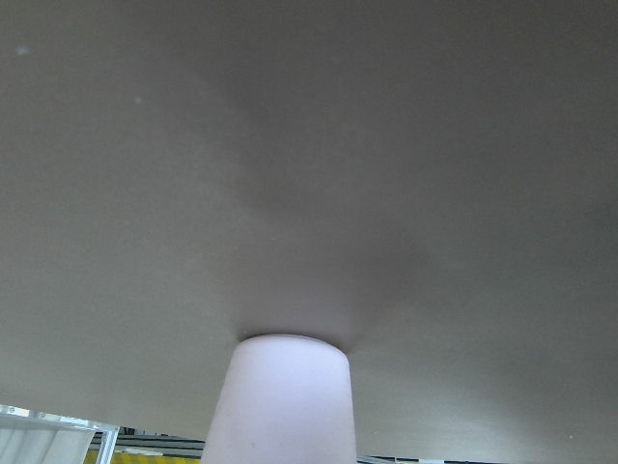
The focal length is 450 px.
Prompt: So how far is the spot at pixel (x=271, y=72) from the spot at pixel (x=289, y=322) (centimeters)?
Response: Approximately 13.9 centimeters

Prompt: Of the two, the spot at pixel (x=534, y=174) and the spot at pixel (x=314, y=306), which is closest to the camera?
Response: The spot at pixel (x=534, y=174)

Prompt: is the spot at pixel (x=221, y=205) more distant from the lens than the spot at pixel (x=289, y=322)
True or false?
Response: False

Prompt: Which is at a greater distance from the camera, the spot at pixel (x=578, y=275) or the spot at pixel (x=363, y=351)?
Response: The spot at pixel (x=363, y=351)

